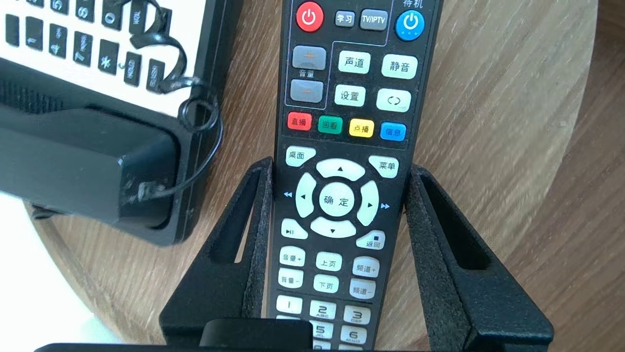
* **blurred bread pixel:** blurred bread not found
* **point (34,43) vs point (325,56) nearer:** point (325,56)
* **depth margin point (434,153) over the remote control at (342,122):** 37 mm
* **point (295,29) depth estimate:** 108 mm
